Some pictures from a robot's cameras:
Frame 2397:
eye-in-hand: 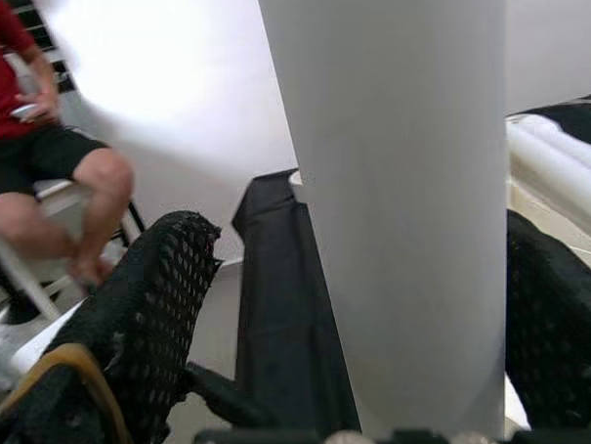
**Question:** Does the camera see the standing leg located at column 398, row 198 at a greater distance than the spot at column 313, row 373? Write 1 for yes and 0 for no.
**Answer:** 0

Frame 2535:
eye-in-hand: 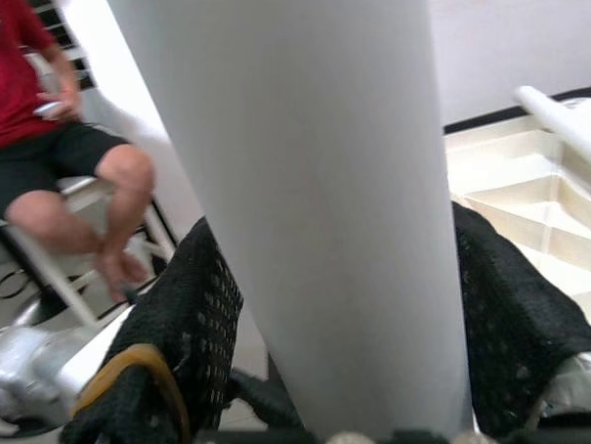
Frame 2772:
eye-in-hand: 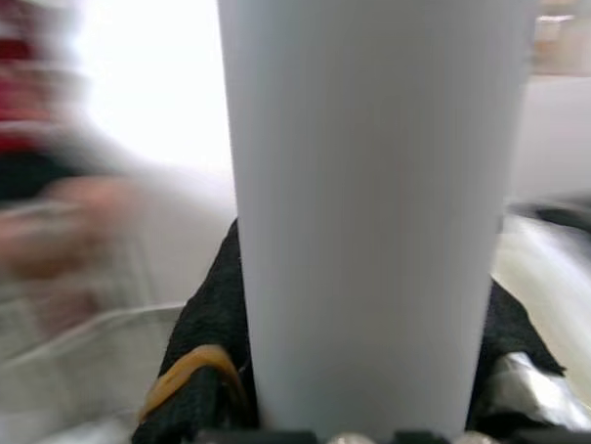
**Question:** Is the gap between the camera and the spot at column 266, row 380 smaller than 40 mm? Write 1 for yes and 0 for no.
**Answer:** 0

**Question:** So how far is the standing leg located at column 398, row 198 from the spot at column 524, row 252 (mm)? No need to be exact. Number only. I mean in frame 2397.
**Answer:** 29

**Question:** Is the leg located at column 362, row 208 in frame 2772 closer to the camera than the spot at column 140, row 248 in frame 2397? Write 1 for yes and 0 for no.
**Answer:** 1

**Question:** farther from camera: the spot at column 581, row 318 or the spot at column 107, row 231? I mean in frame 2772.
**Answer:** spot at column 107, row 231

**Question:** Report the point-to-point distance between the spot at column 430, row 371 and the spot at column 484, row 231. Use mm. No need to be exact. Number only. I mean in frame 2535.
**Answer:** 27

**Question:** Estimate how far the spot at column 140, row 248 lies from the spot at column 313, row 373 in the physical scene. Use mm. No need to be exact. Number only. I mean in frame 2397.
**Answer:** 284

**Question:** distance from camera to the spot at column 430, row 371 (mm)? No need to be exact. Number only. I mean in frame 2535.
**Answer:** 62

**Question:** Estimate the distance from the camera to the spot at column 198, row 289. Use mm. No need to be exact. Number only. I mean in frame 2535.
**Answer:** 66

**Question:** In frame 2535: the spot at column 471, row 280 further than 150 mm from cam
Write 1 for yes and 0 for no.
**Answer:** 0

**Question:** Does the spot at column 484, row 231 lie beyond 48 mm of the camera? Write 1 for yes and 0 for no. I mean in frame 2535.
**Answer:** 1

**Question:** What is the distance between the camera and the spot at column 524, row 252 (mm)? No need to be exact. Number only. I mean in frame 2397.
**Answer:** 69

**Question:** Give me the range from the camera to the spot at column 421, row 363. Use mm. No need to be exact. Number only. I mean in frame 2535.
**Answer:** 61

